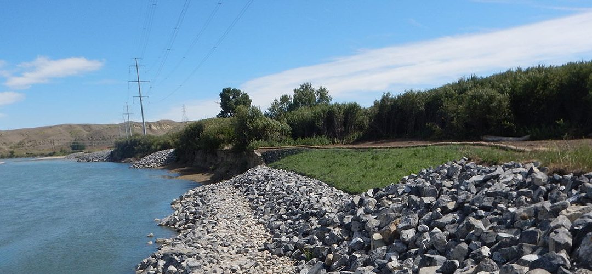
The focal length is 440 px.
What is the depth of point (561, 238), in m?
5.301
